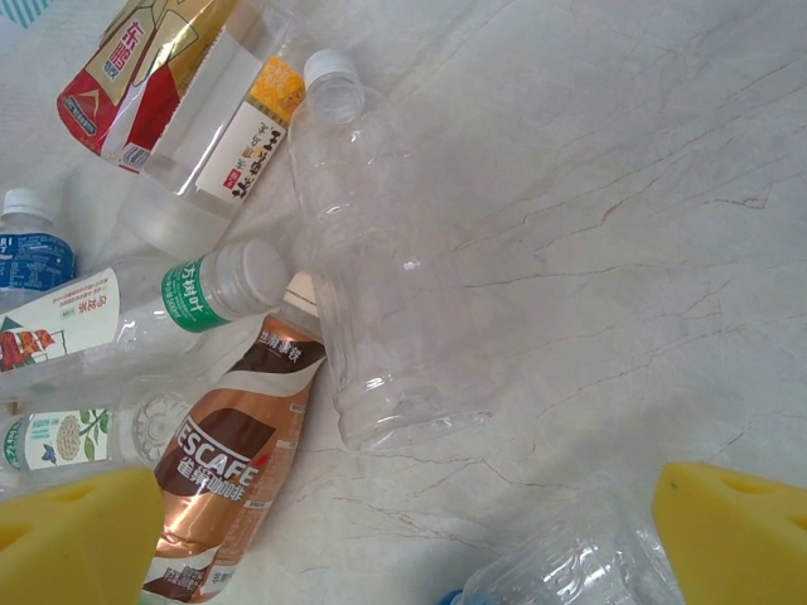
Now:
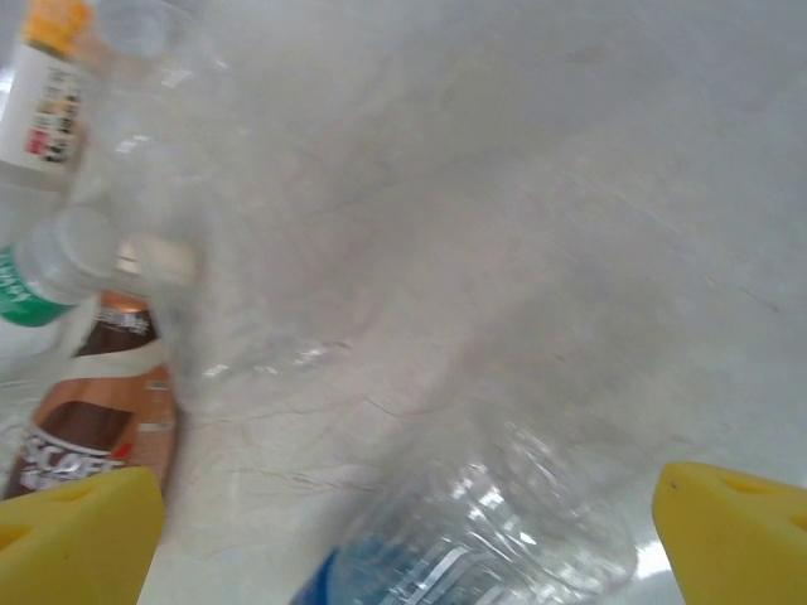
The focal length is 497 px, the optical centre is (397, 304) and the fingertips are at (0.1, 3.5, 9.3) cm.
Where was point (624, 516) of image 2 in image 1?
out of view
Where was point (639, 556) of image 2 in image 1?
out of view
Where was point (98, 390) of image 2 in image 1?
[250, 402]
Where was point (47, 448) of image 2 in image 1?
[203, 444]
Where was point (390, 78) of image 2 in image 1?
[556, 185]
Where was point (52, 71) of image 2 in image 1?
[260, 124]
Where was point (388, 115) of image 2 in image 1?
[551, 216]
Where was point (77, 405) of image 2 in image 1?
[231, 412]
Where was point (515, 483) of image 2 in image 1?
[635, 574]
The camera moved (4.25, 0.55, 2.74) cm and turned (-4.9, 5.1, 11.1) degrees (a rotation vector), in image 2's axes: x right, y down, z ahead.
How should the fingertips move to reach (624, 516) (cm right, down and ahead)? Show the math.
In image 1: out of view, so can't triangulate
Depth by eye ≈ 16.3 cm
Right of the camera = (x − centre x) × depth / focal length = (624 − 397) × 16.3 / 497 = 7.4 cm
Down from the camera = (y − centre y) × depth / focal length = (516 − 304) × 16.3 / 497 = 7.0 cm
From the fingertips = (right, down, depth) − fingertips = (7.4, 7.0, 16.3) − (0.1, 3.5, 9.3) = (7.3, 3.5, 7.0) cm
Between the fingers? no
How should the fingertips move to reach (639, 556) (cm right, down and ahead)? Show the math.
In image 1: out of view, so can't triangulate
Depth by eye ≈ 16.1 cm
Right of the camera ≈ 8.0 cm
Down from the camera ≈ 8.3 cm
From the fingertips = (right, down, depth) − fingertips = (8.0, 8.3, 16.1) − (0.1, 3.5, 9.3) = (7.9, 4.8, 6.8) cm
Between the fingers? no
